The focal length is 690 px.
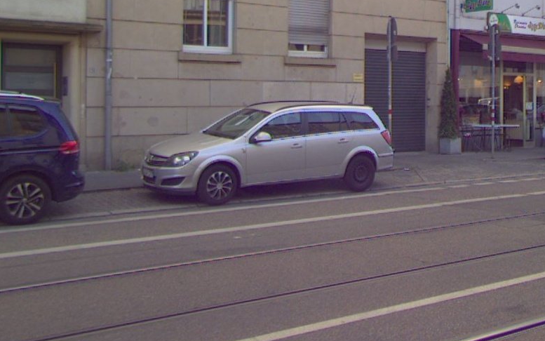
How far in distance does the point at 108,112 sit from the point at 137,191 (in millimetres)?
3107

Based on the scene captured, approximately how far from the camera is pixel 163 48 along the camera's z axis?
1442 cm

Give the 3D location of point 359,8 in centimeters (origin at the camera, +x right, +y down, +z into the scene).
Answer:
(211, -382, 1658)

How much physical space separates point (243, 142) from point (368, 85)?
7.00m

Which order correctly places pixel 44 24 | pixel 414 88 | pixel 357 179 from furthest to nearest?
pixel 414 88, pixel 44 24, pixel 357 179

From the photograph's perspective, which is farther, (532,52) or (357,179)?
(532,52)

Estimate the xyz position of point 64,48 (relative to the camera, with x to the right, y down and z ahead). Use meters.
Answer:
(-3.84, -2.25, 13.64)

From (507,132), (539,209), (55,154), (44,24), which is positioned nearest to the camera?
(539,209)

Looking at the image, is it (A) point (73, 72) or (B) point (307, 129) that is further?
(A) point (73, 72)

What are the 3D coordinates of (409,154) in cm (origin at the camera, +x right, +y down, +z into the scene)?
(327, -35, 1621)

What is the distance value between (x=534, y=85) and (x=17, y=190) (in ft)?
54.1

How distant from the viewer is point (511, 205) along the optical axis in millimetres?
8948

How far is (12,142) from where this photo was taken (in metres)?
9.51

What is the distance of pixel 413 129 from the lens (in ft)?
59.8

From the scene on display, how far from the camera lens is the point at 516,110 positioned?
68.2ft

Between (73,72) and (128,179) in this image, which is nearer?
(128,179)

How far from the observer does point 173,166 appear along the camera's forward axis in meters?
10.7

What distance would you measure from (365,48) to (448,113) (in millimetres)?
2860

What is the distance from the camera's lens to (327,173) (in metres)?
13.4

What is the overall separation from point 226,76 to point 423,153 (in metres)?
5.04

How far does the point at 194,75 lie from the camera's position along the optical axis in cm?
1480

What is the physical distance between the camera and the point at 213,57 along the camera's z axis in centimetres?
1493

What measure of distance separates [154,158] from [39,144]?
1868 mm
